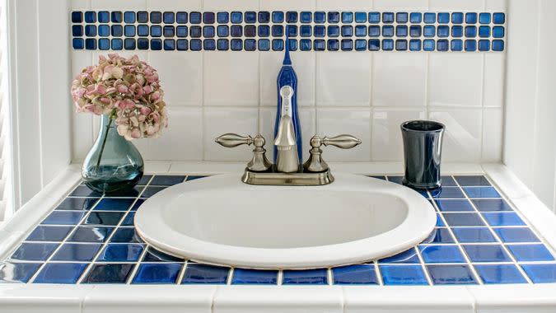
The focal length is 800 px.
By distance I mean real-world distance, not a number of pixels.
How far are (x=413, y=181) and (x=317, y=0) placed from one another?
18.4 inches

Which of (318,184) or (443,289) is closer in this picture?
(443,289)

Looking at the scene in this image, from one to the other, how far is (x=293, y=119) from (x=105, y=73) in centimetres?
43

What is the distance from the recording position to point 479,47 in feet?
5.97

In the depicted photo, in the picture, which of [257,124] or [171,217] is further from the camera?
[257,124]

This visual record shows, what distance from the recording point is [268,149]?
1848 mm

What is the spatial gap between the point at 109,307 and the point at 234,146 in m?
0.61

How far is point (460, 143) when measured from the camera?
6.09 feet

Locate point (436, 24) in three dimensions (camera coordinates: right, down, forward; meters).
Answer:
(0.36, -0.30, 1.81)

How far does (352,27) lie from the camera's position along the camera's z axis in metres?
1.81

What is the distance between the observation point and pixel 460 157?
1.86m

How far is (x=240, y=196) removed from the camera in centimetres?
162

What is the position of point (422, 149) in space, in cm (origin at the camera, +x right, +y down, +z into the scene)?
(29, -1, 163)

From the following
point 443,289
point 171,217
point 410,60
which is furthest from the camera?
point 410,60

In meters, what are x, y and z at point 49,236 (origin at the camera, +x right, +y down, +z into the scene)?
(-0.40, 0.14, 1.38)

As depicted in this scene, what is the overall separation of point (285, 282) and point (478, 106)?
85 centimetres

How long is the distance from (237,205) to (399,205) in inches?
12.8

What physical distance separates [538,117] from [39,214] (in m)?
1.07

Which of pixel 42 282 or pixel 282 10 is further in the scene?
pixel 282 10

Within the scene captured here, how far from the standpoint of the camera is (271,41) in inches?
71.3

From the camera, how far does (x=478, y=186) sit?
5.55 feet

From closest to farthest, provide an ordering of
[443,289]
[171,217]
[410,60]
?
[443,289] < [171,217] < [410,60]

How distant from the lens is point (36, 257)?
1280mm
